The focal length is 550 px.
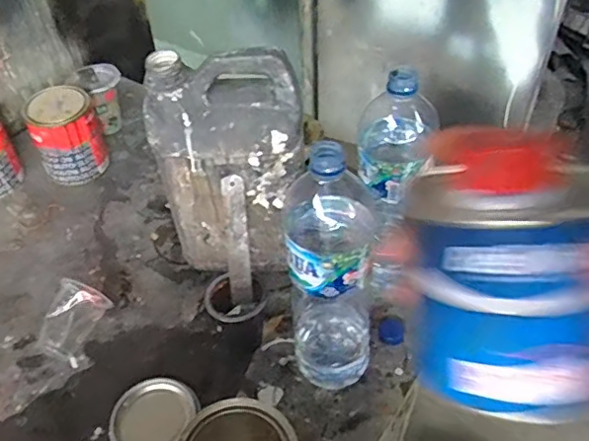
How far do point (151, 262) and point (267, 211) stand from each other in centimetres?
23.2

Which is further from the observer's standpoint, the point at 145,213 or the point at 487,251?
the point at 145,213

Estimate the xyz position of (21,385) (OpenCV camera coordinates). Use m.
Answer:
(-0.342, 0.206, 0.681)

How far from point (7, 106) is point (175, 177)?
0.60 meters

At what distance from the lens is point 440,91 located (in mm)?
1694

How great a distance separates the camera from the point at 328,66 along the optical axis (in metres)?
1.91

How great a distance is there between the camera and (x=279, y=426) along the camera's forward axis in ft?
1.66

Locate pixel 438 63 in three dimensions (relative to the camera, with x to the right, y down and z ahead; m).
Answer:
(0.426, -0.469, 1.664)

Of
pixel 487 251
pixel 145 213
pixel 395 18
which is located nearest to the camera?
pixel 487 251

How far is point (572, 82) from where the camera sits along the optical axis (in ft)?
8.22

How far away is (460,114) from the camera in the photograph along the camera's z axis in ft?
5.70

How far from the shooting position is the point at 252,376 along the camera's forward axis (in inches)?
27.12

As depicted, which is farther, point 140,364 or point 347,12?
point 347,12

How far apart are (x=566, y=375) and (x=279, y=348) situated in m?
0.53

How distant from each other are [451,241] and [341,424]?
49.8 centimetres

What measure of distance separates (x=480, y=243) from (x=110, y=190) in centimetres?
82.6

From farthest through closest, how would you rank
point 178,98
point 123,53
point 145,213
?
point 123,53 > point 145,213 > point 178,98

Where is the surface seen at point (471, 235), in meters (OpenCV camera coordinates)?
(0.059, 0.005, 0.188)

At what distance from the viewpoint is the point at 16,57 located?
1012 millimetres

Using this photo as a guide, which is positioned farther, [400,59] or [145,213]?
[400,59]

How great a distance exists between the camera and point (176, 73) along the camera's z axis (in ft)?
1.95

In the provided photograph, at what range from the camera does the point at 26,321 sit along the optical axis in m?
0.75

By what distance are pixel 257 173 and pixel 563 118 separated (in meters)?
2.25
